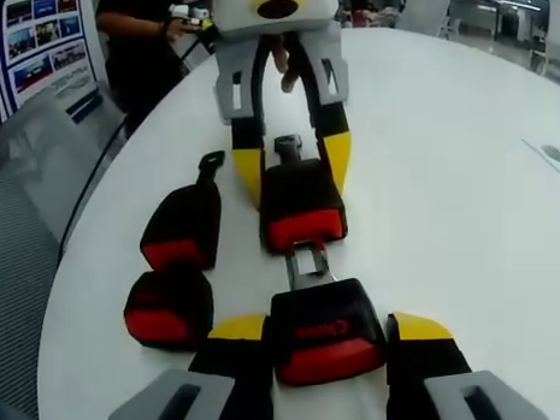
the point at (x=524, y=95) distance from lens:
30.0 cm
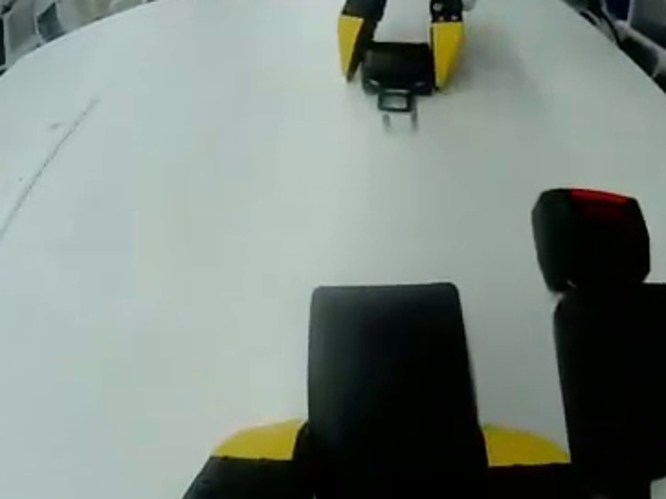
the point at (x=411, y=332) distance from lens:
11.2 cm
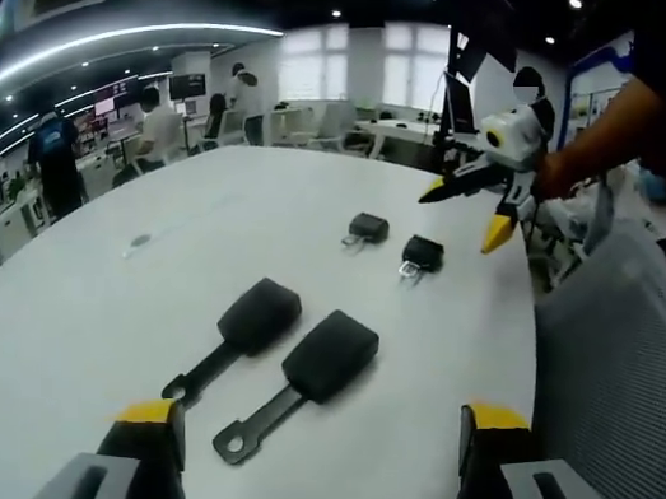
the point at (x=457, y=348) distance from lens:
24.6 cm
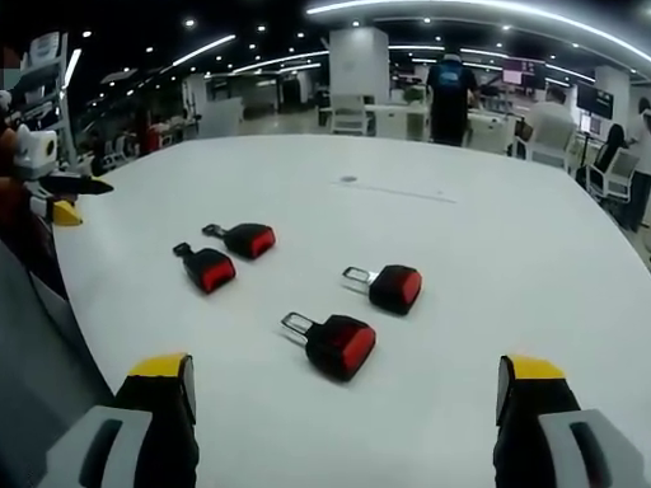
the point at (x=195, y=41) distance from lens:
413.1 cm
